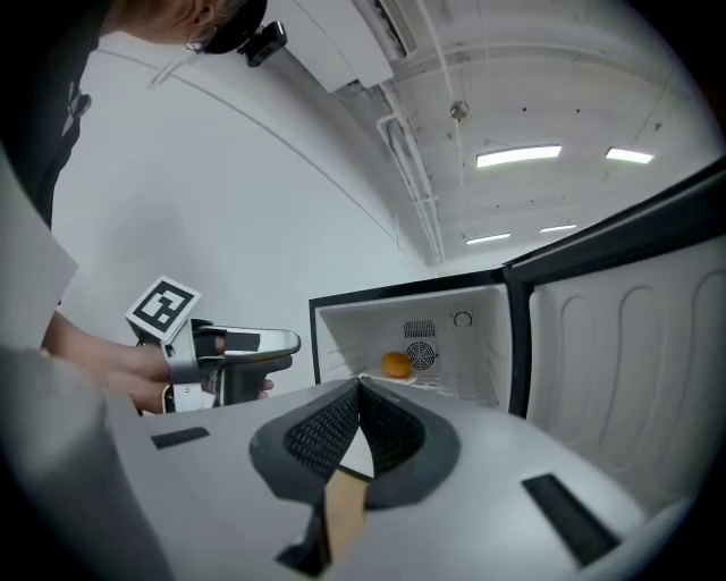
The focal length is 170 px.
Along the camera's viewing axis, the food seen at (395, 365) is 15.3 in out.
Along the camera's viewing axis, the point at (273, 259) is 24.3 in out.
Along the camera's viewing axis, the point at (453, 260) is 171.7 in out.
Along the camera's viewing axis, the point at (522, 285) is 5.6 in out.
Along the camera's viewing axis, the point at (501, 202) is 110.4 in out.
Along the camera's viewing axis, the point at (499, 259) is 147.1 in out.
